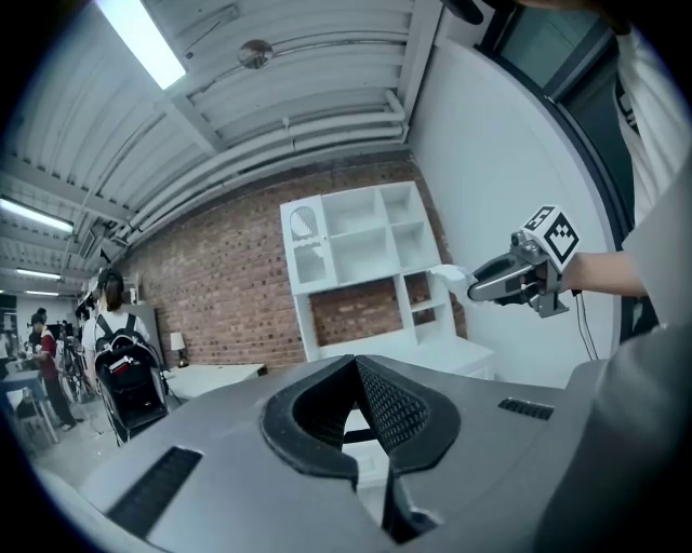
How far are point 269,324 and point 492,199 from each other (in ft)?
6.136

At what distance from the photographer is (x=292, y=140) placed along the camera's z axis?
1147 mm

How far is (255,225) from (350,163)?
1104 mm

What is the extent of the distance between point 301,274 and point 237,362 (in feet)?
3.661

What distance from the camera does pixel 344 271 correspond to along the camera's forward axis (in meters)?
1.271

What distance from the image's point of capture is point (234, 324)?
1.273 m

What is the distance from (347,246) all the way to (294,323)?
764 mm

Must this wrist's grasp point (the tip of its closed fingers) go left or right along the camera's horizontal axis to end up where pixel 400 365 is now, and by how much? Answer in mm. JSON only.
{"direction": "right", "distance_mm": 22}

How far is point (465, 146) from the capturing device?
81.3cm

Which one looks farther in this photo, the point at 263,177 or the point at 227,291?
the point at 263,177

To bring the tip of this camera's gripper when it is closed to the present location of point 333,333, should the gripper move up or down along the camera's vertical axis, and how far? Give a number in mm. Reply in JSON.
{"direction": "down", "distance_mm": 422}

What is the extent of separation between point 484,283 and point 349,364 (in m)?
0.236

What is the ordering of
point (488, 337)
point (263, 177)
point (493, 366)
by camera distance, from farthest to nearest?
point (263, 177)
point (488, 337)
point (493, 366)

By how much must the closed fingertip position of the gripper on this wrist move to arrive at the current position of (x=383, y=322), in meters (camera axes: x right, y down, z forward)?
(0.251, 0.336, 1.182)

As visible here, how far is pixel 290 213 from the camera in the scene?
106.0 centimetres

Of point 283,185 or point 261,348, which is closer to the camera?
point 261,348

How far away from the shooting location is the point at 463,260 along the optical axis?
121.1 centimetres

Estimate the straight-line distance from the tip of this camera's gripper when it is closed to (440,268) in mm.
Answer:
215

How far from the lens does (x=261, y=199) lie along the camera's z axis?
1411mm

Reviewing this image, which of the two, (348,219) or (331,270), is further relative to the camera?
(348,219)

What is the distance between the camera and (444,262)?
1.338 metres

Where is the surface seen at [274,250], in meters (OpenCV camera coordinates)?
(-0.677, -0.216, 1.353)

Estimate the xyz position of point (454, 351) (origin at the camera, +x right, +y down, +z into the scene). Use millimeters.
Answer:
(580, 434, 785)

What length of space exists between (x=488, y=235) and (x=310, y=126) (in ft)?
5.040

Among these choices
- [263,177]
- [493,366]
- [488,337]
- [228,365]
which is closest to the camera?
[493,366]

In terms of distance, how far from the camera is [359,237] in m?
1.149

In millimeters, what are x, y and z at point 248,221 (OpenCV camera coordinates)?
(-989, -507, 1383)
